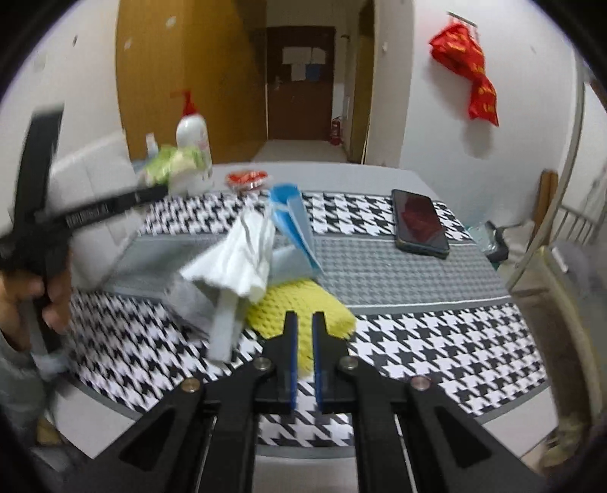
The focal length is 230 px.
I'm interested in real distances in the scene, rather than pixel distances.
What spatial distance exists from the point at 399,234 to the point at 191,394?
0.935ft

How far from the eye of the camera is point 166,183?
187mm

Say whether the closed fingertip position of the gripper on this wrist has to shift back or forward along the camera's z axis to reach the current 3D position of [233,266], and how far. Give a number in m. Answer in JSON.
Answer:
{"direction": "forward", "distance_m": 0.044}

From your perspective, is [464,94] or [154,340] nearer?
[154,340]

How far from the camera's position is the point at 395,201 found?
34.9 cm

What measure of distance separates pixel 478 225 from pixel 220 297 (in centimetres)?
181.7

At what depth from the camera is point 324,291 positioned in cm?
20.4

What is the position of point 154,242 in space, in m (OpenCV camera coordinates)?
(-0.216, -0.023, 0.287)

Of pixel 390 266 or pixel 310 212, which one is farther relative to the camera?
pixel 310 212

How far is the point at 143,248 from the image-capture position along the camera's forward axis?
10.90 inches

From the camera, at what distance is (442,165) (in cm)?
114.9

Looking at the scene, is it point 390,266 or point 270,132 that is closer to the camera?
point 390,266

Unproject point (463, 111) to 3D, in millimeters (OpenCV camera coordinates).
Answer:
(919, -842, 898)

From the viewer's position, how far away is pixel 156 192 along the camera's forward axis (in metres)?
0.177

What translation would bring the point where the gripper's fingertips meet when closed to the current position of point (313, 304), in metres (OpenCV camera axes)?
(0.007, 0.003, 0.063)

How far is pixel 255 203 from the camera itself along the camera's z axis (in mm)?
359

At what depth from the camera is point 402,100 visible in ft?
3.316

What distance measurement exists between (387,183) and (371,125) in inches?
63.50

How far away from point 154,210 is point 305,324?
0.355m

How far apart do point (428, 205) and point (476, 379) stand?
0.949ft

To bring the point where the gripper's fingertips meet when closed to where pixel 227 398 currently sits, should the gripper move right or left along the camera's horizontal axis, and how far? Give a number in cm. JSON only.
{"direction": "left", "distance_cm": 2.5}

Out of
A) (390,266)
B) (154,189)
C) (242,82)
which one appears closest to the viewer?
(154,189)

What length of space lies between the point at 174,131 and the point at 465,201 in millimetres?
2003

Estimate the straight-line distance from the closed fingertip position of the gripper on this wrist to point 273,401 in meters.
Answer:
0.065

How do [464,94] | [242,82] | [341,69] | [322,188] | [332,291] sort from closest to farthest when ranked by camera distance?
[332,291] < [322,188] < [464,94] < [242,82] < [341,69]

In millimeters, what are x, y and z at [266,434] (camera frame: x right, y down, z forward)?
(-26, 123, 127)

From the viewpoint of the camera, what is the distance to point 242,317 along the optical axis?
185mm
